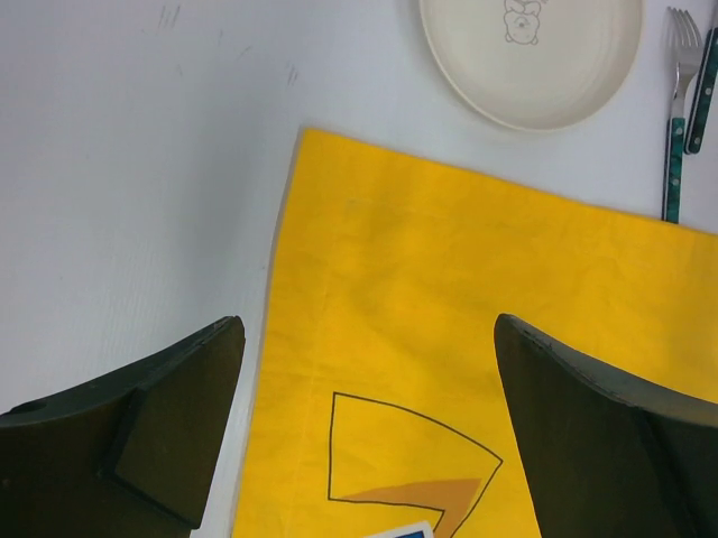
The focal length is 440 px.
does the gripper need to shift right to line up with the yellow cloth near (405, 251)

yes

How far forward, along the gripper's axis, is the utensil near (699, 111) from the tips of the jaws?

roughly 29.8 cm

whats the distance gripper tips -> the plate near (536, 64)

roughly 33.0 cm

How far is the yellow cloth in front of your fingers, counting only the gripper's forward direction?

roughly 15.9 cm

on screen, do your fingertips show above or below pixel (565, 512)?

above

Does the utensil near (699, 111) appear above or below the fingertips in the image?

above

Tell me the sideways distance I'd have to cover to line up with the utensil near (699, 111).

right by 31.0 cm

